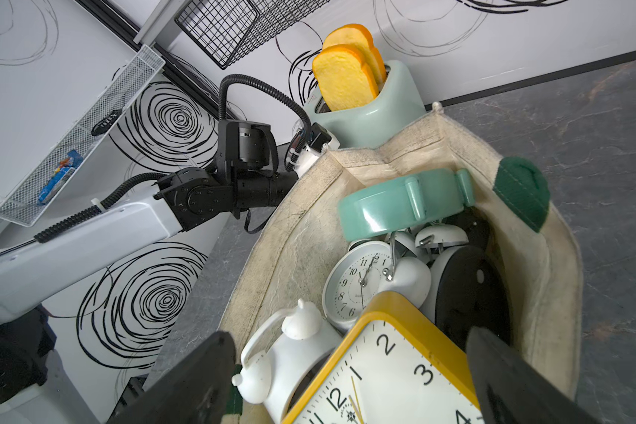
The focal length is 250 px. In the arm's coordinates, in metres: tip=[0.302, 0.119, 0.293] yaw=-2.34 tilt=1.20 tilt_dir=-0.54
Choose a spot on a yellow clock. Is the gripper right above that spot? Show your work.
Yellow clock: at (399, 367)
Spot straight below the gripper: (422, 369)
Gap right in the picture: about -0.013 m
Gap up in the picture: about 0.002 m
Picture right, in the arm's axes = (cos(yaw), sin(yaw)) = (cos(-2.34), sin(-2.34)) = (-0.696, -0.718)
Picture up, in the arm's axes = (-sin(yaw), cos(yaw)) = (0.718, -0.696)
Move = gap right * picture right + gap up * picture up = -0.013 * (-0.696, -0.718) + 0.002 * (0.718, -0.696) = (0.010, 0.008) m
Target = tip + move = (0.302, 0.119) + (0.010, 0.008) = (0.312, 0.127) m
Distance to move = sqrt(0.010^2 + 0.008^2) = 0.013 m
Lined up (within 0.02 m)? 0.013 < 0.02, so yes
